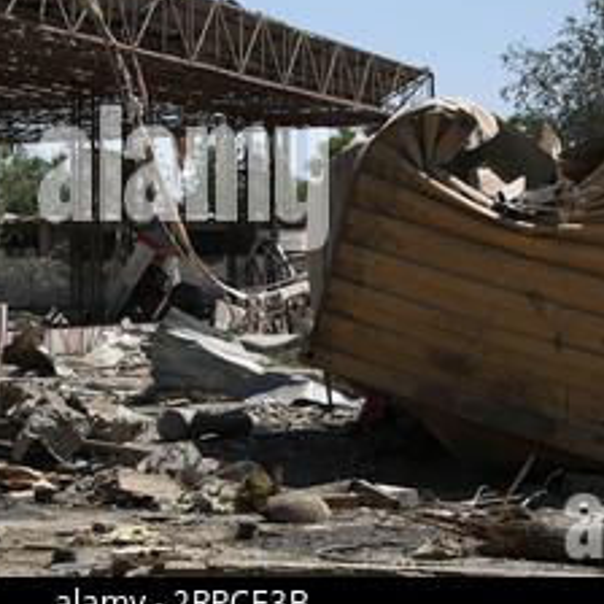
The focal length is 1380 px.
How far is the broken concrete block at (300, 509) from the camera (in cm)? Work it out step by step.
Endpoints: (260, 511), (331, 511)
True size ≈ 40.7 cm
Size in pixels = 331 − 260 = 71 px
Distance = focal length × true size ÷ size in pixels = 1380 × 40.7 ÷ 71 = 791.1 cm
